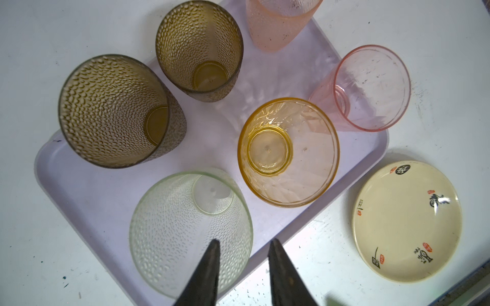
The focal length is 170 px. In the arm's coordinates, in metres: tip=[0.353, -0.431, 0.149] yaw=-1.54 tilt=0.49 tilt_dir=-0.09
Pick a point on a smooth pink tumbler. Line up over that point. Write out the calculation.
Smooth pink tumbler: pixel (373, 80)
Going straight down, the gripper lands at: (235, 192)
Error right in the picture ≈ 0.148 m
Error up in the picture ≈ 0.123 m
Picture right, in the arm's axes = (cos(yaw), sin(yaw)) = (cos(-1.54), sin(-1.54)) = (0.031, -1.000)
Picture up, in the arm's axes = (-sin(yaw), cos(yaw)) = (1.000, 0.031)
Move = error right × picture right + error up × picture up = 0.148 × (0.031, -1.000) + 0.123 × (1.000, 0.031) = (0.128, -0.144) m
Target = tip + move = (0.353, -0.431) + (0.128, -0.144) = (0.481, -0.575) m
Length of the move = √(0.128² + (-0.144)²) = 0.193 m
Already lined up (within 0.02 m)? 0.193 ≥ 0.02, so no
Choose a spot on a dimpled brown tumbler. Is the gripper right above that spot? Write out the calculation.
Dimpled brown tumbler: pixel (123, 123)
Going straight down, the gripper lands at: (235, 192)
Error right in the picture ≈ -0.116 m
Error up in the picture ≈ 0.077 m
Picture right, in the arm's axes = (cos(yaw), sin(yaw)) = (cos(-1.54), sin(-1.54)) = (0.031, -1.000)
Picture up, in the arm's axes = (-sin(yaw), cos(yaw)) = (1.000, 0.031)
Move = error right × picture right + error up × picture up = -0.116 × (0.031, -1.000) + 0.077 × (1.000, 0.031) = (0.073, 0.118) m
Target = tip + move = (0.353, -0.431) + (0.073, 0.118) = (0.426, -0.313) m
Length of the move = √(0.073² + 0.118²) = 0.139 m
Lined up (within 0.02 m)? 0.139 ≥ 0.02, so no
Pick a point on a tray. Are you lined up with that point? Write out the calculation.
Tray: pixel (96, 194)
Going straight down, the gripper lands at: (235, 192)
Error right in the picture ≈ -0.175 m
Error up in the picture ≈ -0.001 m
Picture right, in the arm's axes = (cos(yaw), sin(yaw)) = (cos(-1.54), sin(-1.54)) = (0.031, -1.000)
Picture up, in the arm's axes = (-sin(yaw), cos(yaw)) = (1.000, 0.031)
Move = error right × picture right + error up × picture up = -0.175 × (0.031, -1.000) + (-0.001) × (1.000, 0.031) = (-0.006, 0.175) m
Target = tip + move = (0.353, -0.431) + (-0.006, 0.175) = (0.347, -0.256) m
Length of the move = √((-0.006)² + 0.175²) = 0.175 m
Lined up (within 0.02 m)? 0.175 ≥ 0.02, so no
